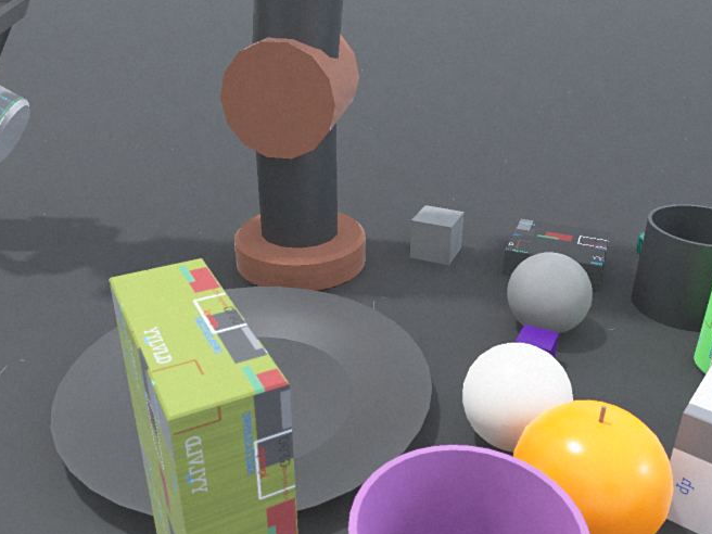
direct distance the cube at (436, 234)–the box at (558, 241):
116 millimetres
direct distance the mug at (679, 264)–the ball at (512, 391):
233 millimetres
direct distance the spot at (552, 402)–the spot at (421, 397):
92 millimetres
direct distance the spot at (265, 327)–the spot at (240, 369):
353 millimetres
direct distance the spot at (305, 516)–the spot at (426, 386):
125 millimetres
